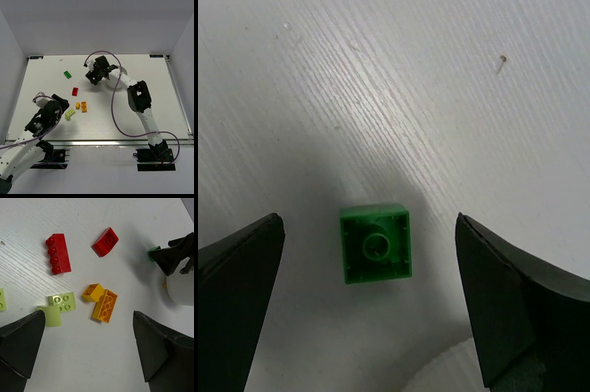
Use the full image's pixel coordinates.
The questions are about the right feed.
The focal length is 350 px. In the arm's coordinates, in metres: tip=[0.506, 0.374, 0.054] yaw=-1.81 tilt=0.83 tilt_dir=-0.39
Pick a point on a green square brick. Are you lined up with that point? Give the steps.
Green square brick: pixel (376, 243)
Spot straight below the gripper: (366, 218)
Error right in the image ≈ 0.005 m
Error up in the image ≈ -0.012 m
Image right, in the arm's axes = (cos(yaw), sin(yaw)) = (cos(-1.81), sin(-1.81)) = (-0.237, -0.972)
Image up, in the arm's axes = (-sin(yaw), cos(yaw)) = (0.972, -0.237)
Move = error right * image right + error up * image up = 0.005 * (-0.237, -0.972) + (-0.012) * (0.972, -0.237) = (-0.013, -0.002) m
Goal = tip + move = (0.506, 0.374) + (-0.013, -0.002) = (0.493, 0.372) m
Length of the move = sqrt((-0.013)^2 + (-0.002)^2) = 0.013 m
Lined up (within 0.02 m)? 0.013 < 0.02, so yes
